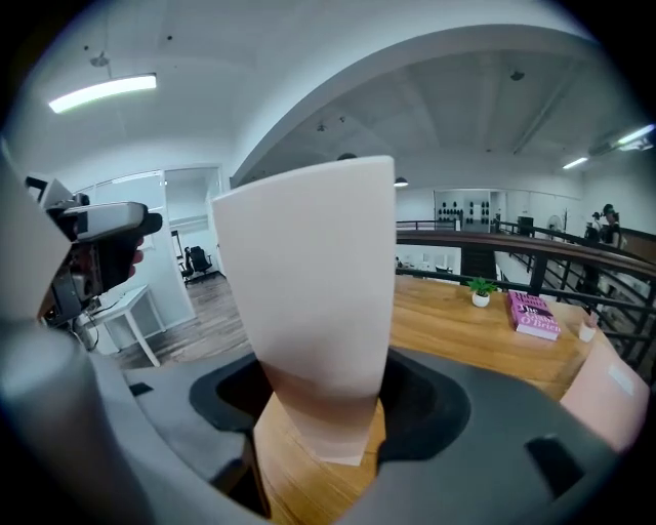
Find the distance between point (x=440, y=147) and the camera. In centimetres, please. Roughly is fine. ~362 cm
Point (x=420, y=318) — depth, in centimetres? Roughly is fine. ~43 cm
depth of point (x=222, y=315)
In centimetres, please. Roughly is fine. ~205 cm
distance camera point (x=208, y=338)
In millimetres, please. ~1521 mm
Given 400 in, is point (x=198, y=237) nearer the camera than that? yes
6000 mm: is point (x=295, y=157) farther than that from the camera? no
